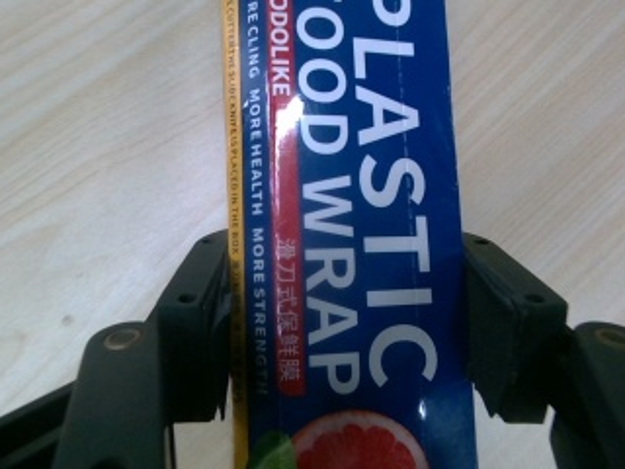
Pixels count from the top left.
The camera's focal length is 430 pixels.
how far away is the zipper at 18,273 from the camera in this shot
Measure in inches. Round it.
I don't see any zipper in this image.

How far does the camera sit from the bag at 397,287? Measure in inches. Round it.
This photo doesn't show any bag.

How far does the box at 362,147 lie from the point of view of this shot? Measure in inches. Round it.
3 inches.

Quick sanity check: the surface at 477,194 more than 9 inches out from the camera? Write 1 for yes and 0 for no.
0

